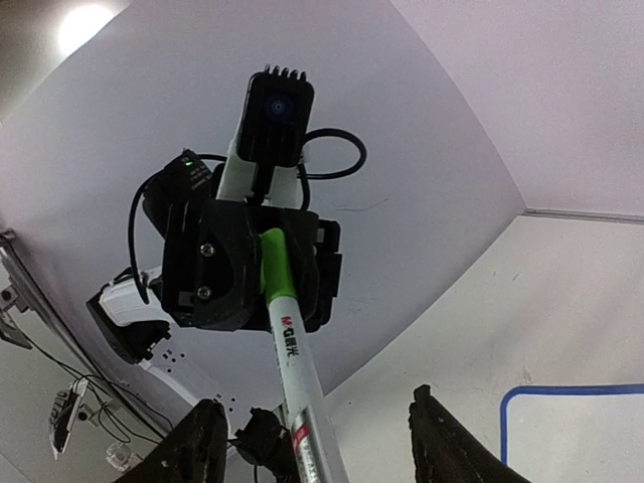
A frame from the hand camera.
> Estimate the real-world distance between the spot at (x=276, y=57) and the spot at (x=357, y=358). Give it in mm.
687 mm
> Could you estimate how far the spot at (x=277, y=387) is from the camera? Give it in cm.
73.9 cm
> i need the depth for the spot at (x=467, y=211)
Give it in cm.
78.0 cm
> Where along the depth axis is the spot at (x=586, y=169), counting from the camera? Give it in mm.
539 mm
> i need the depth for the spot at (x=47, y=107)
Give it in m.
0.565 m
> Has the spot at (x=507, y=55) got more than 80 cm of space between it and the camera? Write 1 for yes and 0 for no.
0
